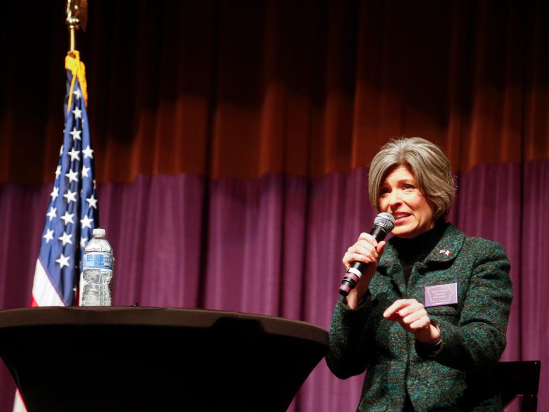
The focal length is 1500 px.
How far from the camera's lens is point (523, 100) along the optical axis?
6.69 meters

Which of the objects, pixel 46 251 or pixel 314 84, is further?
pixel 314 84

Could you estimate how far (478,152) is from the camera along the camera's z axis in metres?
6.68

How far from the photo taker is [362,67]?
24.2 ft

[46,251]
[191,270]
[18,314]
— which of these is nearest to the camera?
[18,314]

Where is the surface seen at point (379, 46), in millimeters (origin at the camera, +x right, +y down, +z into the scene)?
(516, -784, 7373)

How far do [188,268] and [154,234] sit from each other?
355 mm

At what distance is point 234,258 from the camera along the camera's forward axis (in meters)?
7.73

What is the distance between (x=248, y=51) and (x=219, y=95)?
0.30m

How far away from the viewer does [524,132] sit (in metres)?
6.65

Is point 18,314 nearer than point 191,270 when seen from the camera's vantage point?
Yes

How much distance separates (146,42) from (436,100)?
1.96 metres

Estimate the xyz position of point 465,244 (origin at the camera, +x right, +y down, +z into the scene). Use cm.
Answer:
(52, 11, 411)

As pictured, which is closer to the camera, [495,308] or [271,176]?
[495,308]

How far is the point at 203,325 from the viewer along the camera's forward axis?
2417mm

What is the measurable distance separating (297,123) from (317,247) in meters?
0.69

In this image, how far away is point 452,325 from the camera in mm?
3547

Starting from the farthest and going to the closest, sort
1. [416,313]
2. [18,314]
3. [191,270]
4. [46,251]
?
[191,270] > [46,251] > [416,313] > [18,314]

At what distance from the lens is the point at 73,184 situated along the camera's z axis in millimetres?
6668

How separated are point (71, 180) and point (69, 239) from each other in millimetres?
333

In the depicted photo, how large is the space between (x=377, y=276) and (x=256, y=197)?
3525 mm

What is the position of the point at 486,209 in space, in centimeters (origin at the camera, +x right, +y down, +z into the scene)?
(93, 2, 659)

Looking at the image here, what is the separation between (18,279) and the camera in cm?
853
